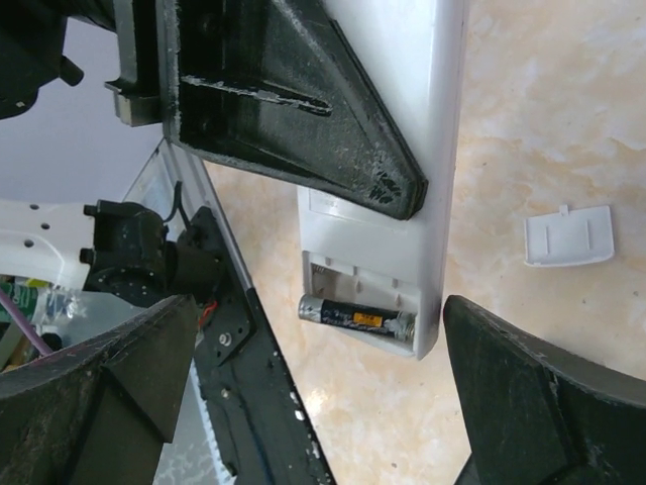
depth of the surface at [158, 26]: 12.9cm
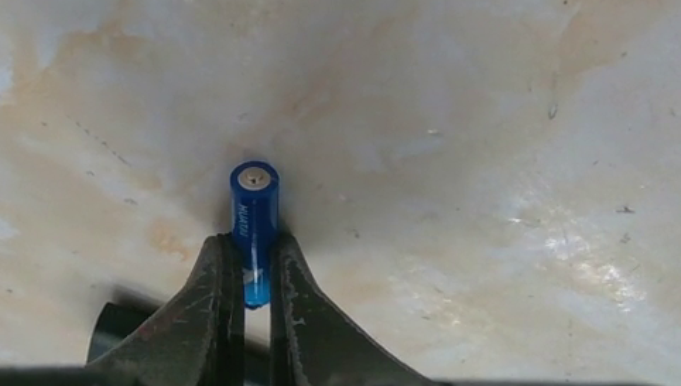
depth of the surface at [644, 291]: 14.1cm
